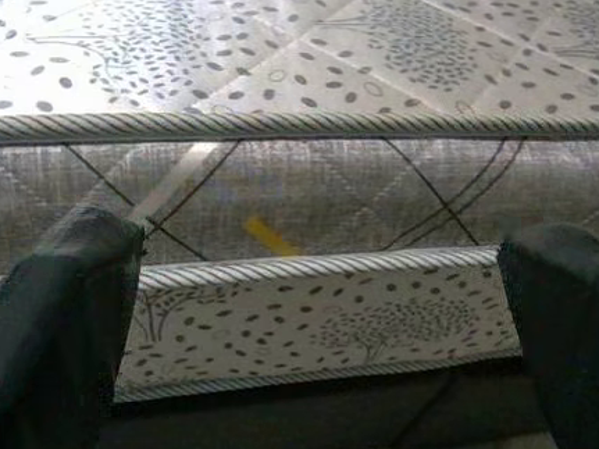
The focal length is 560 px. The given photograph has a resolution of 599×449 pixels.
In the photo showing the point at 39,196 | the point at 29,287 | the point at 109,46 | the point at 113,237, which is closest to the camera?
the point at 29,287

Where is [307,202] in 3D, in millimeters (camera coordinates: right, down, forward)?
(4, -10, 267)

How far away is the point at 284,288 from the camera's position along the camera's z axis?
29.4 cm

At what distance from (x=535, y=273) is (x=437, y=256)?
215 mm

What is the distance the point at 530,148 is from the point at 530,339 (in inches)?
8.73

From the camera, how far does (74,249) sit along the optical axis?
75mm

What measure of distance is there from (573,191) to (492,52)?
9.6 cm

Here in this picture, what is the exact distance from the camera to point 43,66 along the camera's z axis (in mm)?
262

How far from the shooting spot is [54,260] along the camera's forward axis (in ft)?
0.231

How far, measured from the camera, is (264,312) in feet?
1.008

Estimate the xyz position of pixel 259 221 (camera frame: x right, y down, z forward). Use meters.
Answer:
(-0.019, -0.001, 0.267)

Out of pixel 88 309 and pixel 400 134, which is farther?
pixel 400 134

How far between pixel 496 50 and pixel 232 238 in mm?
199

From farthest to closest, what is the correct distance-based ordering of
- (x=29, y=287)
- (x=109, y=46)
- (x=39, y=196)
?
(x=109, y=46)
(x=39, y=196)
(x=29, y=287)

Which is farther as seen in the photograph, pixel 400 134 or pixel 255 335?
pixel 255 335

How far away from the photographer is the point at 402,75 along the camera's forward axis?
0.304 meters

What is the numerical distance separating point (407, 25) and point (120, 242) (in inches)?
11.54

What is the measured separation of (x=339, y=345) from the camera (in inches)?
14.05

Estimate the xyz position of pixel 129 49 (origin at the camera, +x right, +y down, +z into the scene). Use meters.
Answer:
(-0.085, -0.088, 0.280)

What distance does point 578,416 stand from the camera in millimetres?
79

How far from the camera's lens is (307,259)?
0.284 meters

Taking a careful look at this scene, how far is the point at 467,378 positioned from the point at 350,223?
0.776ft

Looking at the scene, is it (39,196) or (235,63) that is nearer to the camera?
(39,196)
